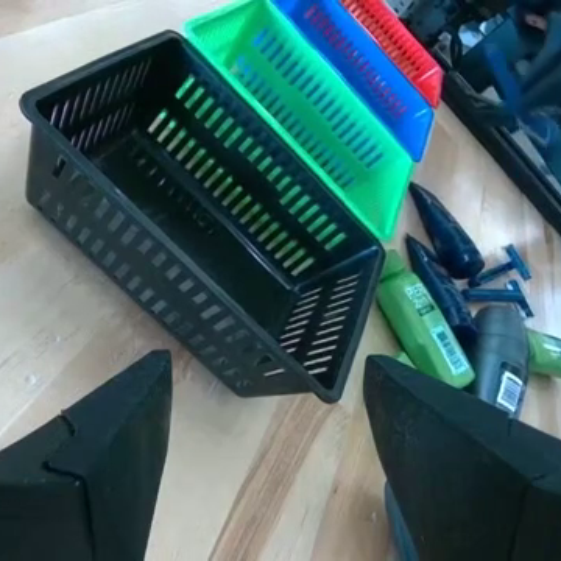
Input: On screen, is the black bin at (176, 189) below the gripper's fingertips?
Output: No.
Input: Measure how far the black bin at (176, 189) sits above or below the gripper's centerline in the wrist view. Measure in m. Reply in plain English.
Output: Estimate: 0.010 m up.
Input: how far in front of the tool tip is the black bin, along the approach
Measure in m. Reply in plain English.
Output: The black bin is 0.185 m ahead.
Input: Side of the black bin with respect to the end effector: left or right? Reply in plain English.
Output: It's left for the black bin.
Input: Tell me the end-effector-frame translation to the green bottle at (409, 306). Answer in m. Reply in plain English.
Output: Shift 0.105 m to the right, 0.065 m down and 0.196 m forward.
